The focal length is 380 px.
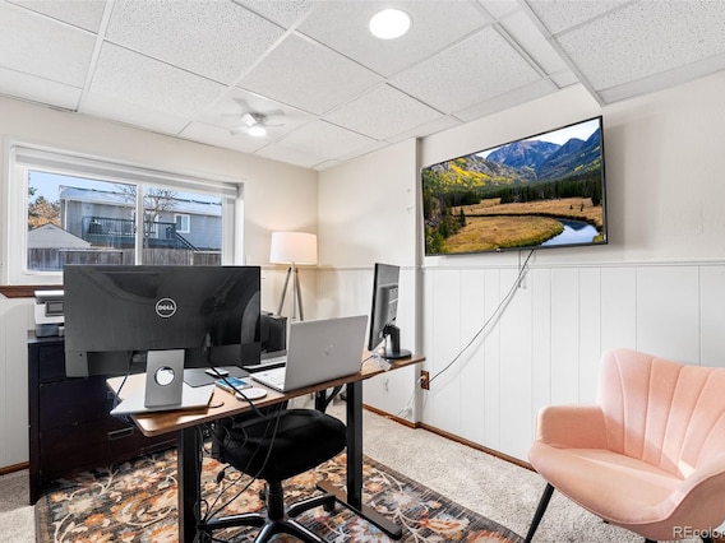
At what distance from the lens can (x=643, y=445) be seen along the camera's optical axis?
1.74m

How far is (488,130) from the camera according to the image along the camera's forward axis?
106 inches

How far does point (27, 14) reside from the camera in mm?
1582

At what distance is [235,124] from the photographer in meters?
2.78

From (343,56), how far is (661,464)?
240 centimetres

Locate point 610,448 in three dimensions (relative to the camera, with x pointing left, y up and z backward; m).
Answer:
(-1.15, -0.82, -1.80)

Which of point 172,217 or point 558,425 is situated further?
point 172,217

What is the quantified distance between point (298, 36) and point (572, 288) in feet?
6.75

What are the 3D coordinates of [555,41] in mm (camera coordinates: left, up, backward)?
(-836, 1000, -1668)

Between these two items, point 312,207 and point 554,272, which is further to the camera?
point 312,207

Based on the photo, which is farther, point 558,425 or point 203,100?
point 203,100

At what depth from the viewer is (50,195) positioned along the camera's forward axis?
8.53ft

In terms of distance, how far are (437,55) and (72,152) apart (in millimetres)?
2520

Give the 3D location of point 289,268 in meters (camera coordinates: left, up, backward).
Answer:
(0.73, 0.03, -3.70)

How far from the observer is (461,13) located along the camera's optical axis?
64.7 inches

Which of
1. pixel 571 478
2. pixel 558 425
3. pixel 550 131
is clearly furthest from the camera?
pixel 550 131

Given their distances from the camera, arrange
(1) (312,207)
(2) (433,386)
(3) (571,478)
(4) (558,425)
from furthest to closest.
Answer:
1. (1) (312,207)
2. (2) (433,386)
3. (4) (558,425)
4. (3) (571,478)

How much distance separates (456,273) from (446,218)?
42 centimetres

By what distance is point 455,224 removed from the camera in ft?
9.18

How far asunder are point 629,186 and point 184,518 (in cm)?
261

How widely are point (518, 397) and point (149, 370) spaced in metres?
2.22

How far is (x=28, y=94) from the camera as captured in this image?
89.7 inches

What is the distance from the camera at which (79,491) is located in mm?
2074
